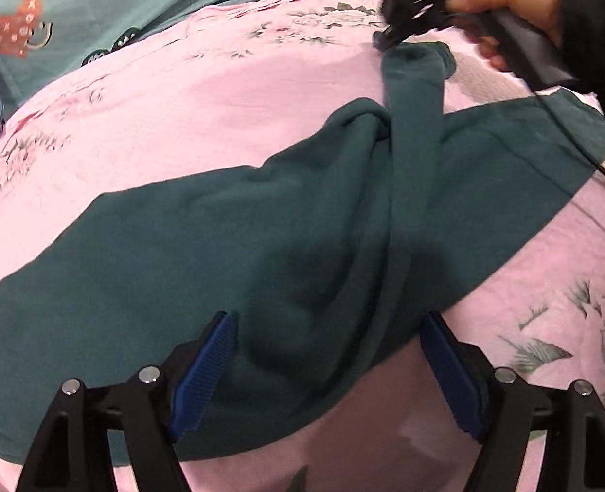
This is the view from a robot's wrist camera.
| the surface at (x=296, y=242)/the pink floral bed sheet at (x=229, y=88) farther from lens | pink floral bed sheet at (x=229, y=88) |
